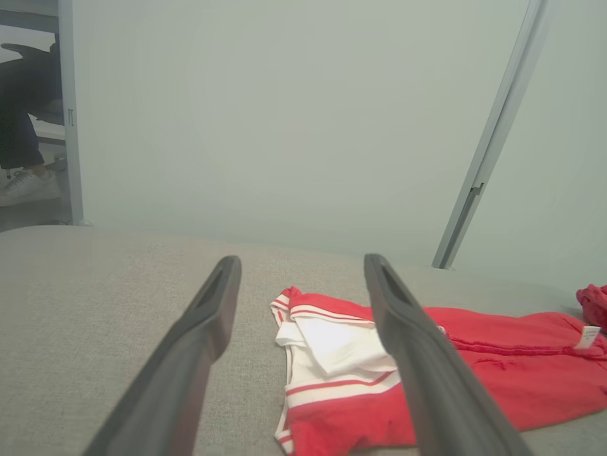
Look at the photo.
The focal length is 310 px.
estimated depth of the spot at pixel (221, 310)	7.7 cm
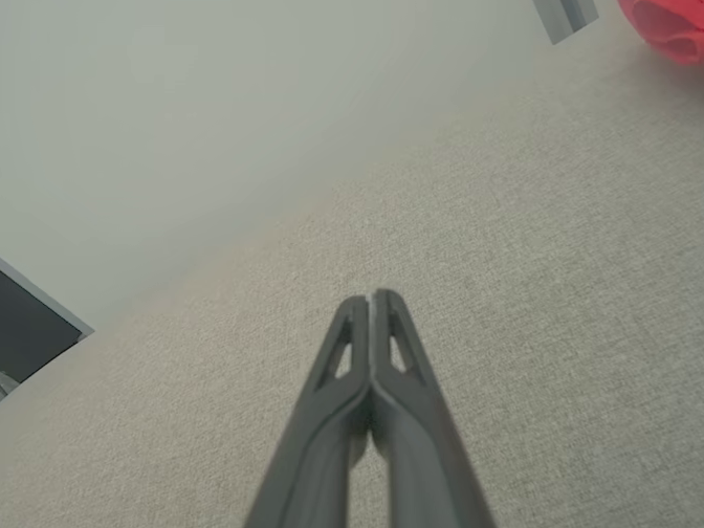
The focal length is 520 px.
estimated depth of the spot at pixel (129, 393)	41.7 cm
